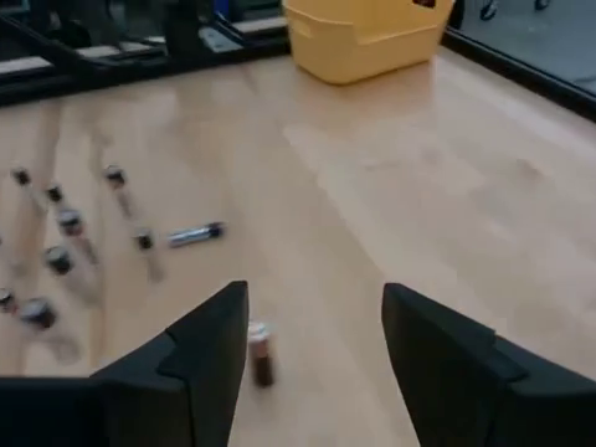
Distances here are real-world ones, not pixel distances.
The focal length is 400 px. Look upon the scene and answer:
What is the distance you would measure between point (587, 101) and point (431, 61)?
20.3cm

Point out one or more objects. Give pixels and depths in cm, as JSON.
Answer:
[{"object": "brown-and-gold battery", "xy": [261, 352], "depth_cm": 19.8}]

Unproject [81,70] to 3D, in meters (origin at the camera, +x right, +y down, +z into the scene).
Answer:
(-0.284, -0.200, 0.512)

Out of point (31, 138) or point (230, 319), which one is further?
point (31, 138)

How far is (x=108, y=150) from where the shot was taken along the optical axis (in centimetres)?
41.5

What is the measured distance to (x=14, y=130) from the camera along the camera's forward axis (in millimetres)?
455

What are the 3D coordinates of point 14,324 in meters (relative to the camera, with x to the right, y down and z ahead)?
(-0.189, 0.067, 0.257)

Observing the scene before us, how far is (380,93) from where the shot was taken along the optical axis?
49.3cm

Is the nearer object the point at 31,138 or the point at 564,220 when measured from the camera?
the point at 564,220

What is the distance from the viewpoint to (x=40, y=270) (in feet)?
0.958

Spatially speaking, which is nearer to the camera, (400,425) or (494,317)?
(400,425)

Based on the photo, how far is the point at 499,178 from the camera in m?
0.361

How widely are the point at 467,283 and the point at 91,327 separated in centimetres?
25.1

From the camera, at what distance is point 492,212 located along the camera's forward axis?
32.7 cm

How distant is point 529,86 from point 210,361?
0.541 m

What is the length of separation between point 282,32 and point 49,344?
542 millimetres

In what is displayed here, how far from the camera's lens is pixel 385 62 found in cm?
51.4

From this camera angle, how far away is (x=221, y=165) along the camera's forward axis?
1.271 feet
